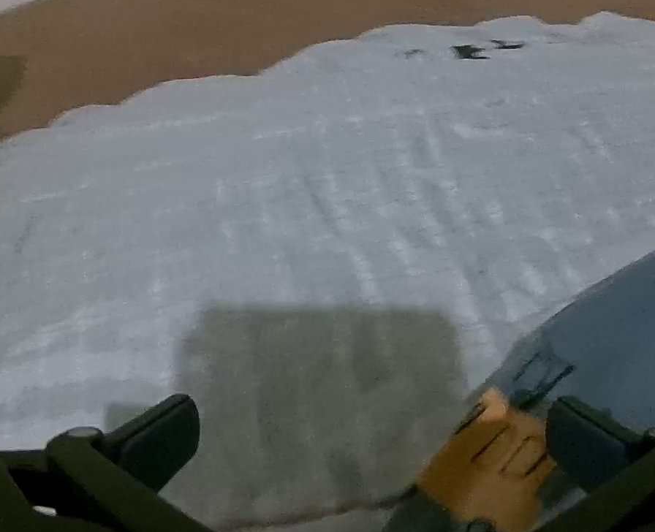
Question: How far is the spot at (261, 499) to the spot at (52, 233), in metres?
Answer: I get 0.192 m.

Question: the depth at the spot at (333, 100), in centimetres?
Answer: That's 32.5 cm.

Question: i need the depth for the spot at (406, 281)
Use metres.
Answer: Roughly 0.223 m from the viewpoint.

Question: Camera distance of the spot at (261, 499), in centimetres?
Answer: Maybe 16.9 cm.

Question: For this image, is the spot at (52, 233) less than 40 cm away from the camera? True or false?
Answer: true

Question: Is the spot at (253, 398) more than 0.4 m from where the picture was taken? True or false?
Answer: false

